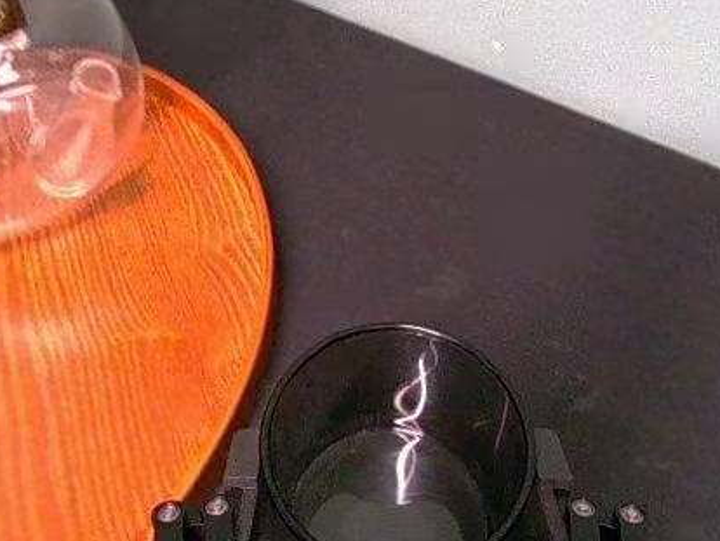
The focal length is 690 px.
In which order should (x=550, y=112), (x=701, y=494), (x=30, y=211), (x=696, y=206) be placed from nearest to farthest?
(x=701, y=494), (x=30, y=211), (x=696, y=206), (x=550, y=112)

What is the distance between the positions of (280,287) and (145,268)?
0.185 ft

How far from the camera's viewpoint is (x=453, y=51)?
0.37m

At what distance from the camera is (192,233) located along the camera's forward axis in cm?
29.2

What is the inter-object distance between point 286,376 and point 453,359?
46 millimetres

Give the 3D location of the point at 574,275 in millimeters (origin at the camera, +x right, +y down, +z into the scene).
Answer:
(87, 2, 278)

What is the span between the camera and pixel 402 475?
8.12 inches

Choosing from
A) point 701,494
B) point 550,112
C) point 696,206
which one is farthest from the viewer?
point 550,112

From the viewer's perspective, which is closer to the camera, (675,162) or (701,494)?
(701,494)

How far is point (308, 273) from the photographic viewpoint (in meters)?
0.28

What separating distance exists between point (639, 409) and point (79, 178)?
22.5 cm

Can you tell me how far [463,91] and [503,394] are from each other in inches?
8.58

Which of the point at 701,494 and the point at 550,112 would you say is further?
the point at 550,112

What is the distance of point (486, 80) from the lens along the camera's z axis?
365 millimetres

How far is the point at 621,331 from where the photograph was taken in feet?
0.85

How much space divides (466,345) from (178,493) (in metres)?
0.10

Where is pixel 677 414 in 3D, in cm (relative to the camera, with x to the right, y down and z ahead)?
(11.1, 5.0, 23.7)

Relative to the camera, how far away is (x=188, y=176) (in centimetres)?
31.5

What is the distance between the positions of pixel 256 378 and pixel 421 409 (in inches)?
2.61

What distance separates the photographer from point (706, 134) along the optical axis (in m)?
0.31

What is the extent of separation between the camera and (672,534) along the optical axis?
211 mm

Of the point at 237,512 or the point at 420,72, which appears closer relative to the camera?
the point at 237,512

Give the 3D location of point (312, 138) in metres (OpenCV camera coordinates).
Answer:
(-0.024, -0.065, 0.336)
